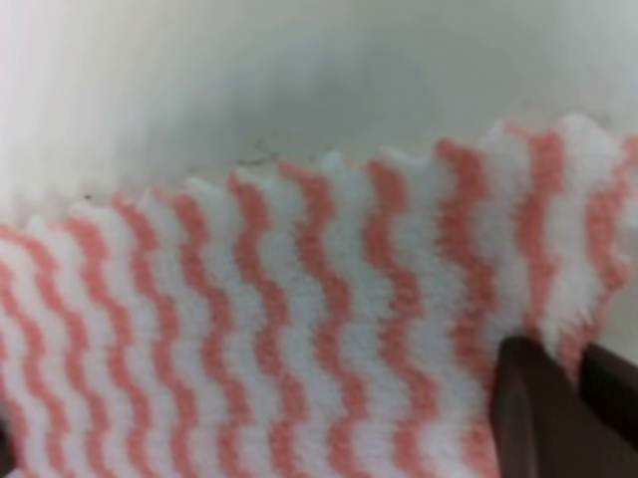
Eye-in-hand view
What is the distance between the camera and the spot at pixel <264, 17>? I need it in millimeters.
113 millimeters from the camera.
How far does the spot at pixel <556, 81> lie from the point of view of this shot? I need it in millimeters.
Approximately 100 millimeters.
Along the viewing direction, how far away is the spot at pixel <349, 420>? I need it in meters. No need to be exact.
The spot at pixel <349, 420> sits about 0.14 meters away.
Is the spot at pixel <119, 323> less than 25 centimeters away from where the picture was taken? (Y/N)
Y
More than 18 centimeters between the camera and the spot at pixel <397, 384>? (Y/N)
N
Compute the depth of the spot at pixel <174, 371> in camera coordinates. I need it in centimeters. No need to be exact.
Approximately 15 centimeters.
